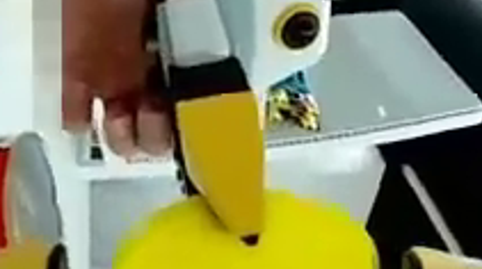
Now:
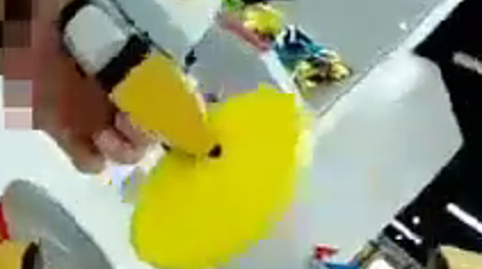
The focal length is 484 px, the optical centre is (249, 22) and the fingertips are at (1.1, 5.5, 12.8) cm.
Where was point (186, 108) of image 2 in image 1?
[248, 172]
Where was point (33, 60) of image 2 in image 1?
out of view
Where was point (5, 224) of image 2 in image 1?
[3, 181]
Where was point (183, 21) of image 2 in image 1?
[267, 65]
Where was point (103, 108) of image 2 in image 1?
[122, 81]
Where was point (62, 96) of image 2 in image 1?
[96, 51]
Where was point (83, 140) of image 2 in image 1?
[88, 104]
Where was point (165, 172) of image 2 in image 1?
[182, 217]
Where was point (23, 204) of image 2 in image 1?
[24, 161]
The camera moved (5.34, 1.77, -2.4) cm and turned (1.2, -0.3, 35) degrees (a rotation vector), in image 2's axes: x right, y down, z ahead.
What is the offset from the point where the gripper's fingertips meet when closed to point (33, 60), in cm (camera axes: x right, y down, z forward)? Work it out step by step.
Same point in image 1: out of view, so can't triangulate
Depth by eye ~ 25.8 cm
Right of the camera ~ -12.4 cm
Down from the camera ~ 2.2 cm
Offset = (right, down, depth) - fingertips = (-12.4, 2.2, 25.8) - (1.1, 5.5, 12.8) = (-13.5, -3.3, 13.0) cm
If I closed now, would that point be between the fingertips? no
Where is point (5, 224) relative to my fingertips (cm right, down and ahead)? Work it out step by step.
Same point in image 1: (3, 181)
Lens distortion: too large to triangulate
Depth by eye ~ 14.6 cm
Right of the camera ~ -8.7 cm
Down from the camera ~ 7.2 cm
Offset = (right, down, depth) - fingertips = (-8.7, 7.2, 14.6) - (1.1, 5.5, 12.8) = (-9.8, 1.7, 1.8) cm
If I closed now, would that point be between the fingertips? no
